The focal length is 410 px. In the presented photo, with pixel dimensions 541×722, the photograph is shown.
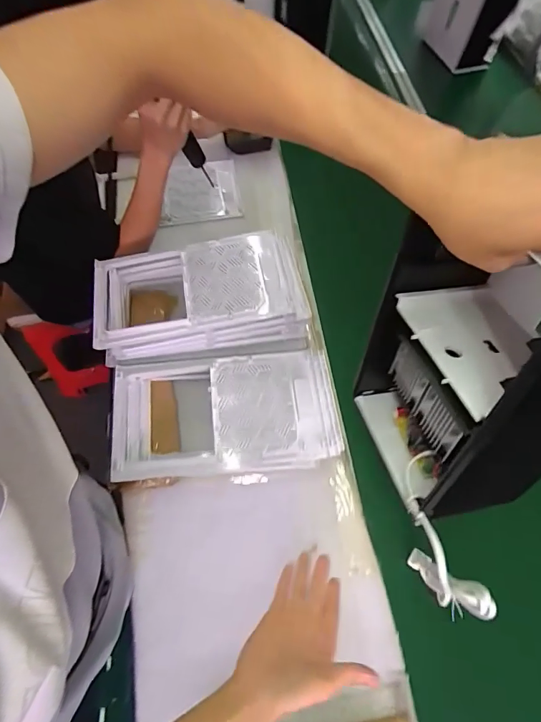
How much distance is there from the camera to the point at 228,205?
3.280ft

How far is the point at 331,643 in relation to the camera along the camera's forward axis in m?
0.441

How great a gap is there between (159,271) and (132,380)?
0.759ft

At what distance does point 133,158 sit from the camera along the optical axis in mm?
1077

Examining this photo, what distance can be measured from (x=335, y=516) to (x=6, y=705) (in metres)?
0.534

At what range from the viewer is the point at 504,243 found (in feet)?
0.892

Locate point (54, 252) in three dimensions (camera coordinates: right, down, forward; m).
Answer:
(-0.437, -0.220, 0.834)

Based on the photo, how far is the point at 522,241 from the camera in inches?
10.49

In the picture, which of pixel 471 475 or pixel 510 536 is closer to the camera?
pixel 471 475

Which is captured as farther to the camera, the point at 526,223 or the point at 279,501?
the point at 279,501

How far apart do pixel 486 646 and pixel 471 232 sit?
859 mm

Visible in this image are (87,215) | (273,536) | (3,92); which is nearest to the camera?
(3,92)

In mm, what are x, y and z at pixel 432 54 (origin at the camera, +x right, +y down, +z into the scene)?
(594, -1122, 1510)

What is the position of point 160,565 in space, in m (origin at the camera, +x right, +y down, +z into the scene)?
(-0.180, 0.334, 0.673)

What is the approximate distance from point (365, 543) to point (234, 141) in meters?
1.007

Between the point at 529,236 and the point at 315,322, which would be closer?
the point at 529,236

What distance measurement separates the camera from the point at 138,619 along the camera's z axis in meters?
0.626

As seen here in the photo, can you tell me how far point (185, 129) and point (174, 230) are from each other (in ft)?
1.094

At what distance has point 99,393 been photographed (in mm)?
1588

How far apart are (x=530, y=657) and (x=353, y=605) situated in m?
0.405

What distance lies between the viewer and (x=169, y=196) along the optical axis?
103.1cm

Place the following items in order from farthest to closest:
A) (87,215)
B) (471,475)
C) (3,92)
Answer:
(87,215), (471,475), (3,92)

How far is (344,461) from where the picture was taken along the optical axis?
29.18 inches
